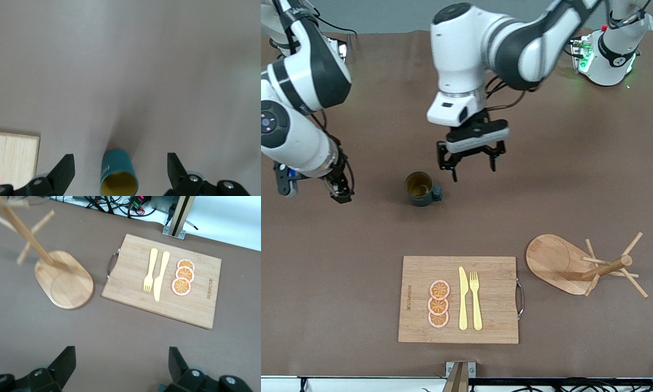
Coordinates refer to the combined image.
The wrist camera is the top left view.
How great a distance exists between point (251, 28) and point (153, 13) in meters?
0.272

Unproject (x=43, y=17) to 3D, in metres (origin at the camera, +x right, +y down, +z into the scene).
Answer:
(-0.182, -0.168, 0.325)

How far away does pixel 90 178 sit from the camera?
0.401 meters

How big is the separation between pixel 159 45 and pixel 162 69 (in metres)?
0.058

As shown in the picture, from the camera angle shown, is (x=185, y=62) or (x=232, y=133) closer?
(x=185, y=62)

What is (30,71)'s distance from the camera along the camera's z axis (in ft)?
1.106

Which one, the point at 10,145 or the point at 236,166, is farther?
the point at 236,166

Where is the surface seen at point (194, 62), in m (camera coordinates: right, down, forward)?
(0.158, -0.090, 0.399)

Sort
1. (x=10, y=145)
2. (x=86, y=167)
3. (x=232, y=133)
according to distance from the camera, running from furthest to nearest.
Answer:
(x=232, y=133) > (x=86, y=167) > (x=10, y=145)

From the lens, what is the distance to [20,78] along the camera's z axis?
33.6 centimetres

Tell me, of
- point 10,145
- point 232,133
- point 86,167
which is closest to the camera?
point 10,145

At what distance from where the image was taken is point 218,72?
1.364ft

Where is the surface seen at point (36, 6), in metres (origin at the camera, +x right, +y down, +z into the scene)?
(-0.195, -0.188, 0.319)

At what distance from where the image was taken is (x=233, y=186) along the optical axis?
0.092 meters

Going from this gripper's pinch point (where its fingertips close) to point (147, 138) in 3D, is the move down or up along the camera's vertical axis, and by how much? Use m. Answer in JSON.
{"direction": "down", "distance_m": 0.044}

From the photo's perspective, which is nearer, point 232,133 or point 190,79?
point 190,79

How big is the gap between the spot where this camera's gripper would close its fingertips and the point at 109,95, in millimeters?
226

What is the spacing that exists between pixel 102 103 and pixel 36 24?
21.5 centimetres

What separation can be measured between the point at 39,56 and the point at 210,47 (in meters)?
0.406

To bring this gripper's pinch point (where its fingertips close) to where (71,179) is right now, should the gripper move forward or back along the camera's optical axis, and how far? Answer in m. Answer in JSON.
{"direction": "back", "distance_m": 0.020}

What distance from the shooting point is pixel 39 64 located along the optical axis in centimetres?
33.8

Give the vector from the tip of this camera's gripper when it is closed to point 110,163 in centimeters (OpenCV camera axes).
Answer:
(-3.3, 7.8, 16.9)

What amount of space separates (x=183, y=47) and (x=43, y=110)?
1.197ft

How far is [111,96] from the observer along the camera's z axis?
377 millimetres

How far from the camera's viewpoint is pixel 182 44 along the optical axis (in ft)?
1.266

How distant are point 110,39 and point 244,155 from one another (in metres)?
0.508

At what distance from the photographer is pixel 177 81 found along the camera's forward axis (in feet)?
1.310
